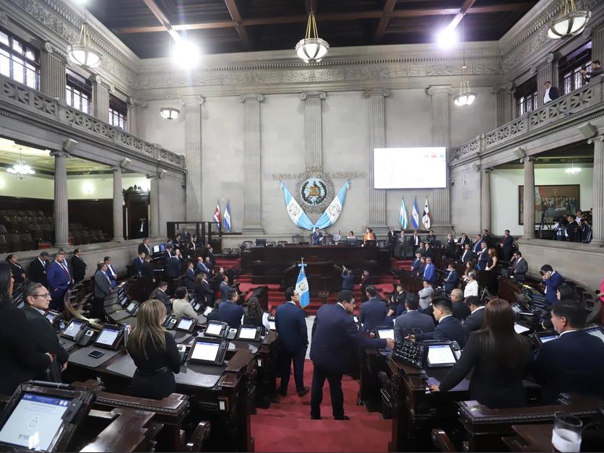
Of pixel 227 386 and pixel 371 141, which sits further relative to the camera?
pixel 371 141

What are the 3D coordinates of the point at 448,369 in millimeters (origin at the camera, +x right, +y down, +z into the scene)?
(1437, 1411, 3335)

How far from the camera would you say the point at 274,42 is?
17.4 meters

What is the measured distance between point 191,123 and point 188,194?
3959 millimetres

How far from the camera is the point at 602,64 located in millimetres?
11893

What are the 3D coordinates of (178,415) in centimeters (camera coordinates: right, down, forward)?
(-83, 126, 219)

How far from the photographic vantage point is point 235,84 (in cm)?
1805

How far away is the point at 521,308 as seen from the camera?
259 inches

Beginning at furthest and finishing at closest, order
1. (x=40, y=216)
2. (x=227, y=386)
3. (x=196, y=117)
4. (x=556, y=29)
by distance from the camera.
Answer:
(x=196, y=117) > (x=40, y=216) > (x=556, y=29) > (x=227, y=386)

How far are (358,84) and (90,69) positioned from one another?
13.0 metres

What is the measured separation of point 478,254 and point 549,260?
191 centimetres

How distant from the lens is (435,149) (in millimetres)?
17340

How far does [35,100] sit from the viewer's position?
910 centimetres

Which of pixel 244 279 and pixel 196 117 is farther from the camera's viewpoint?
pixel 196 117

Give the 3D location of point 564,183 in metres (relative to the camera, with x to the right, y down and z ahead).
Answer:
(11.68, -1.91, 15.30)

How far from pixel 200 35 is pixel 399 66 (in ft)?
33.9

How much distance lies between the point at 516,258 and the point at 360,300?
4.73 metres

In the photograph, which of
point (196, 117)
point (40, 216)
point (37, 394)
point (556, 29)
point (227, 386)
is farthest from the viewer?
point (196, 117)

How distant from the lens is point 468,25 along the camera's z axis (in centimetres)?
1623

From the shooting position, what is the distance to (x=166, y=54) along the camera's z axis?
709 inches

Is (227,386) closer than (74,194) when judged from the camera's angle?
Yes

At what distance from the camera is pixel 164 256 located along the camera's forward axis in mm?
11358

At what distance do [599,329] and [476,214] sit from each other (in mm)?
12631
